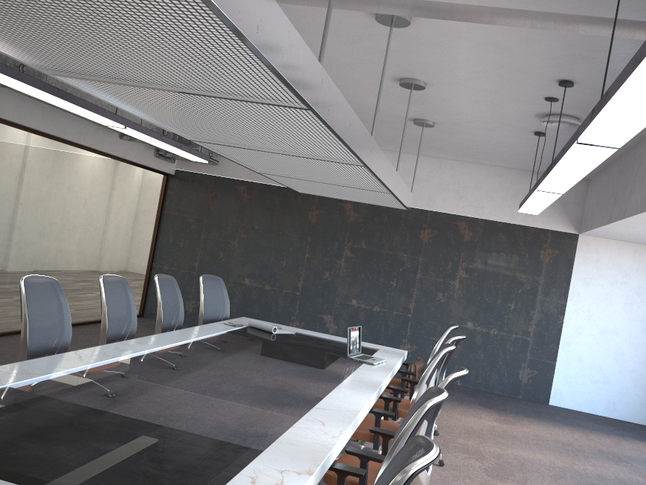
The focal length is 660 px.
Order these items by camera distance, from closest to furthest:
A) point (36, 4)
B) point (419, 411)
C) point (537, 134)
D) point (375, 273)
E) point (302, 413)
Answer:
point (36, 4)
point (419, 411)
point (302, 413)
point (537, 134)
point (375, 273)

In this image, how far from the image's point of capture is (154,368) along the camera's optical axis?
4222 millimetres

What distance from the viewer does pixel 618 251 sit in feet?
31.3

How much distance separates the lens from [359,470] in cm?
327

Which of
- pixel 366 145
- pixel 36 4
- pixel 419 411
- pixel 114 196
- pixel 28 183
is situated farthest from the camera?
pixel 114 196

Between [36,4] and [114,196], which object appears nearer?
[36,4]

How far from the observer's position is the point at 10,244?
7643 millimetres

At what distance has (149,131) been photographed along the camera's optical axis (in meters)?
6.55

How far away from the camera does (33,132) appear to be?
25.1 feet

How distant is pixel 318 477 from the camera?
2.91 metres

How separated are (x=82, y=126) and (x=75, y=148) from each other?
0.33 m

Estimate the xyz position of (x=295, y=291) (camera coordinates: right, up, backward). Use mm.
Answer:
(-439, -779, -10540)

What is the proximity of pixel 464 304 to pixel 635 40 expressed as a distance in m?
6.18

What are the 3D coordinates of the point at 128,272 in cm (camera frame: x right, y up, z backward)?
(-306, -48, -1042)

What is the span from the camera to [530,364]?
9.72 m

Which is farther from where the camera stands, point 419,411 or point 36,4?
point 419,411

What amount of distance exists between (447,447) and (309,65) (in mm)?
4716

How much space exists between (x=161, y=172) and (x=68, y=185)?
2.43 meters

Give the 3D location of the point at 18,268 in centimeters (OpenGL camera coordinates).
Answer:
(-361, -31, -785)

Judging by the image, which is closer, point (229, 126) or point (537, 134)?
point (229, 126)

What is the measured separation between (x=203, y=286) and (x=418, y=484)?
4.06m

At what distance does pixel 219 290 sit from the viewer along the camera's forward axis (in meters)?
7.38

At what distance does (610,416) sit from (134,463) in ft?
28.2
